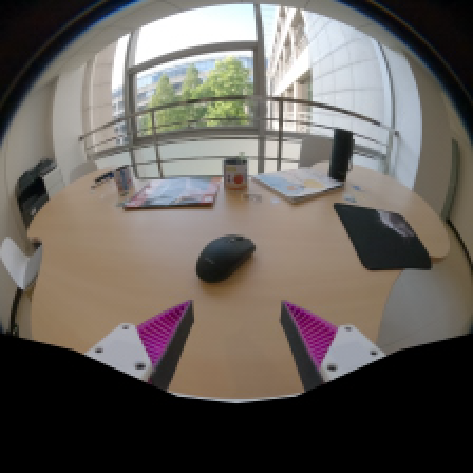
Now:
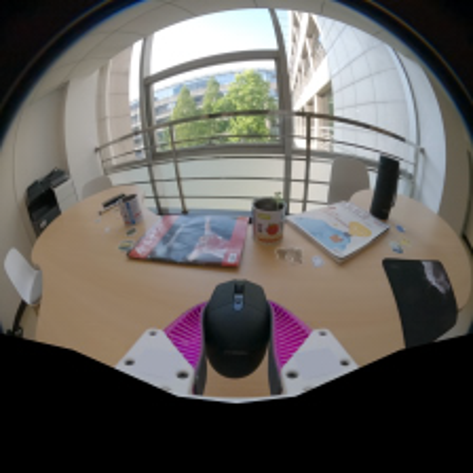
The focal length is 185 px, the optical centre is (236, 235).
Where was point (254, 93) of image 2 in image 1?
[233, 80]
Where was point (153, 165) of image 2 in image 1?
[134, 150]
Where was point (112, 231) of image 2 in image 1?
[107, 196]
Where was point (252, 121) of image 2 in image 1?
[231, 106]
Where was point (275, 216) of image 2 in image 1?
[240, 168]
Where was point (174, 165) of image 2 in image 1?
[155, 149]
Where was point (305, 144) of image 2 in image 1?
[277, 126]
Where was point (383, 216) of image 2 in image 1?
[340, 178]
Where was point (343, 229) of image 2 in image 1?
[299, 183]
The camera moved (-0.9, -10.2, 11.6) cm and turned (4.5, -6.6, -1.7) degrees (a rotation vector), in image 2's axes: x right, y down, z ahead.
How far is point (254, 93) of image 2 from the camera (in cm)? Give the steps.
Match in image 1: (233, 80)
Lens distortion: too large to triangulate
Depth ≈ 127.7 cm
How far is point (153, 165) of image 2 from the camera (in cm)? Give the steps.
Match in image 1: (134, 150)
Lens distortion: too large to triangulate
Depth ≈ 190.3 cm
